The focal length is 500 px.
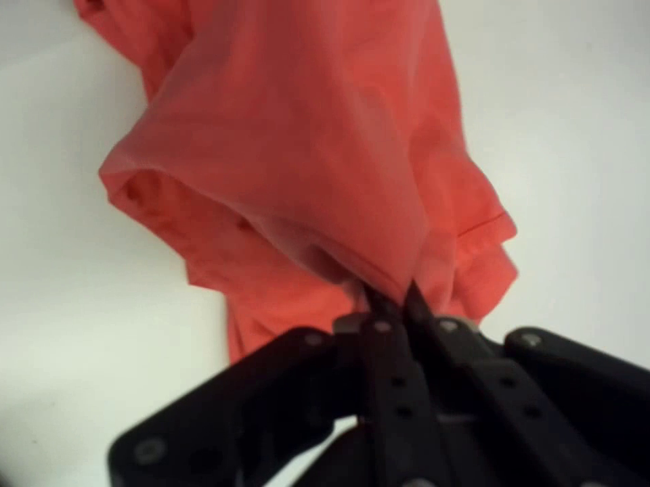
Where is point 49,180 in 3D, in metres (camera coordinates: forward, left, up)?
(0.270, 0.155, 0.036)

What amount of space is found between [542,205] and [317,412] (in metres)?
0.28

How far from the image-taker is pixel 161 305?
0.30 metres

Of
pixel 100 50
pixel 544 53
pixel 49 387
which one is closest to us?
pixel 100 50

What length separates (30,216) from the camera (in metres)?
0.27

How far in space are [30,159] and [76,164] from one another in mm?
24

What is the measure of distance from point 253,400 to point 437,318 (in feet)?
0.19

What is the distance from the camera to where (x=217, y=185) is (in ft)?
0.53

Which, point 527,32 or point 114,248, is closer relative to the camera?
point 114,248

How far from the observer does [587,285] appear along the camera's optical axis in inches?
14.61

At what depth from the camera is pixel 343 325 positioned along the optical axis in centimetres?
14.1

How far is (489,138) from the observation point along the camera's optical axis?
1.074 feet

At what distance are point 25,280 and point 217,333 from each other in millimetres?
116

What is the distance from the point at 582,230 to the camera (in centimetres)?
36.1

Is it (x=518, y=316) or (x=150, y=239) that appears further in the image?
(x=518, y=316)

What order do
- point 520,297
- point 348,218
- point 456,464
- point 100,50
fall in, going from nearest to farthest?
point 456,464 < point 348,218 < point 100,50 < point 520,297

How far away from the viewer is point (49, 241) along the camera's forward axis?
276mm

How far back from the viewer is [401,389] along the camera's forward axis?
0.318 ft

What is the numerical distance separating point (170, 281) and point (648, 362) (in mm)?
364

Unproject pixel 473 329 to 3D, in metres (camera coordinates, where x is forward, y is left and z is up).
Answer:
(0.131, -0.038, -0.022)

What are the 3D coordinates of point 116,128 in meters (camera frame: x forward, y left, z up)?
(0.274, 0.118, 0.065)

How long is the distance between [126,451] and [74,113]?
0.24 metres

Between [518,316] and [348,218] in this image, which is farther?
[518,316]
